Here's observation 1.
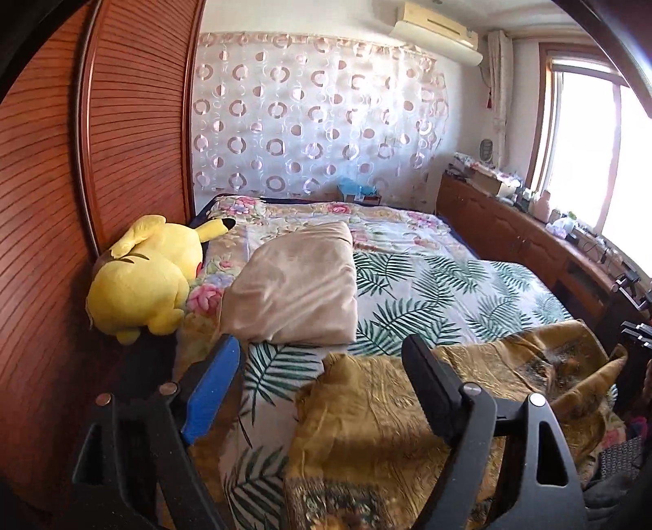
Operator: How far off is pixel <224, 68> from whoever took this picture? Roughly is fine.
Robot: 1373 mm
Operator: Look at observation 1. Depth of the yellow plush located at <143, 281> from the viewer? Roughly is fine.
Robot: 420 mm
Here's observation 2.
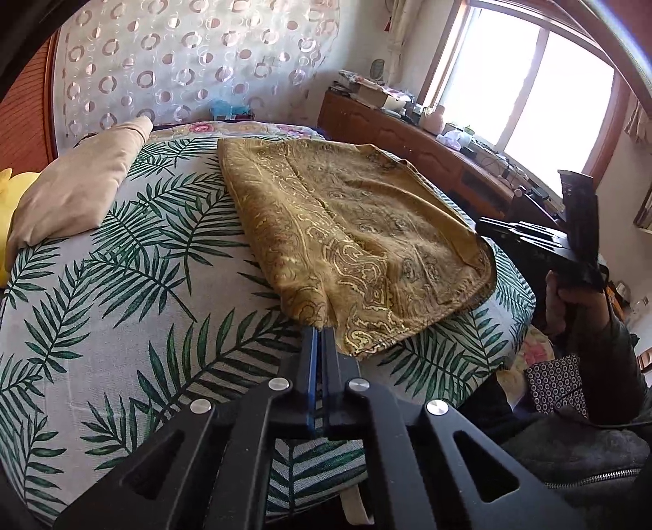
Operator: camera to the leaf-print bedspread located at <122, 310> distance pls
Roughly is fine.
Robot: 132 mm
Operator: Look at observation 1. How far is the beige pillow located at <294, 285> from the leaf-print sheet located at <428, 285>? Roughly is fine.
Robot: 232 mm
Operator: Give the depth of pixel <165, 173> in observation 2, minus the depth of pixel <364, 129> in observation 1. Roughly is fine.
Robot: -1567 mm
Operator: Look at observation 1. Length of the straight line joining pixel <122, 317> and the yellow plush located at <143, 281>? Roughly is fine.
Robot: 89 mm
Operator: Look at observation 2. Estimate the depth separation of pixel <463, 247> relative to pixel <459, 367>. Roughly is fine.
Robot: 63 mm
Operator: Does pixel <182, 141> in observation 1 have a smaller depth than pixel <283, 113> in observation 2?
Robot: yes
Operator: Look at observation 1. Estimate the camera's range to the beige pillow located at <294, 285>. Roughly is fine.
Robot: 323 mm
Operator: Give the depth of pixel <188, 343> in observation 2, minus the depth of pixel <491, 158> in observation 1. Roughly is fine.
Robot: -1659 mm
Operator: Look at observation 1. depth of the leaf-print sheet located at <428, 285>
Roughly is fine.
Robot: 402 mm
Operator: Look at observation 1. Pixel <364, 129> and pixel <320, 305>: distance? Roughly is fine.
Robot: 1991 mm
